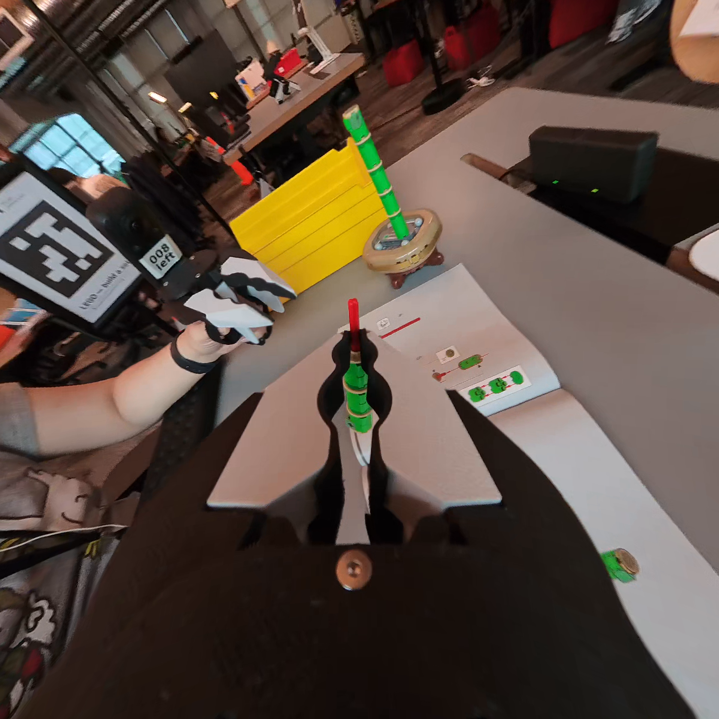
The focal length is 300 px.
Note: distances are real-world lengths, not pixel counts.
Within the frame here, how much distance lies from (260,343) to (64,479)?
13.19 inches

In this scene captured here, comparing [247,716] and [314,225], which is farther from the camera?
[314,225]

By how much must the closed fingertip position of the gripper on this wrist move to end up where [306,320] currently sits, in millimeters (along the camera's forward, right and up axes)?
(303, -78, 45)

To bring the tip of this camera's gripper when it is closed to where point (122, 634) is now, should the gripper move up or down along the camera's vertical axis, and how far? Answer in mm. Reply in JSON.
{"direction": "down", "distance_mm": 53}

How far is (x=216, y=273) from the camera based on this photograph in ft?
1.01

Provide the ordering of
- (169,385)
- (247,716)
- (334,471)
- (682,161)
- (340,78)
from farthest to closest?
(340,78) → (169,385) → (682,161) → (334,471) → (247,716)

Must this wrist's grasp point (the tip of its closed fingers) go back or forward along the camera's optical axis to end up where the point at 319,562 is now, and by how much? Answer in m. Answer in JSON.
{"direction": "back", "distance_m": 0.102}

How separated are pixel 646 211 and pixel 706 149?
0.09m

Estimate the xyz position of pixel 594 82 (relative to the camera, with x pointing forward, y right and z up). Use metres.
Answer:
(1.732, 1.351, 1.592)

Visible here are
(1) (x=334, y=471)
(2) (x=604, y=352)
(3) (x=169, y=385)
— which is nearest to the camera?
(1) (x=334, y=471)

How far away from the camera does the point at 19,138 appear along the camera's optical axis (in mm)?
4764

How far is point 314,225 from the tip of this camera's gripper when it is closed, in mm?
333

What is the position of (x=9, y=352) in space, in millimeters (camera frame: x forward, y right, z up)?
(1771, -2053, 43)

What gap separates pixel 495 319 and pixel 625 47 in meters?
2.77

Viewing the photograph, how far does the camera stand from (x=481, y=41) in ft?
9.04

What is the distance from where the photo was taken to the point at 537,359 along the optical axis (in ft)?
0.79

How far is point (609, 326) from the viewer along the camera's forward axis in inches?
9.52

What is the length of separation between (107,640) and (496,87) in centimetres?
333.7

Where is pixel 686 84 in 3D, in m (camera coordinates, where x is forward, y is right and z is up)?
(1.367, 1.484, 1.248)

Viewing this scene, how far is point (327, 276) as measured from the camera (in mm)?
501

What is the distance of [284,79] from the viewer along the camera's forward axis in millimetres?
1477

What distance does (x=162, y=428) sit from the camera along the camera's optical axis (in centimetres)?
43.4

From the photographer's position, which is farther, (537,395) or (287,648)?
(537,395)

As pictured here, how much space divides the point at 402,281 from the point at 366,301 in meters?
0.06

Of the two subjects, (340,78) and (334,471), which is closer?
(334,471)

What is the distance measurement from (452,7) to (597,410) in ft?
13.61

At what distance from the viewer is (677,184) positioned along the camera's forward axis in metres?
0.29
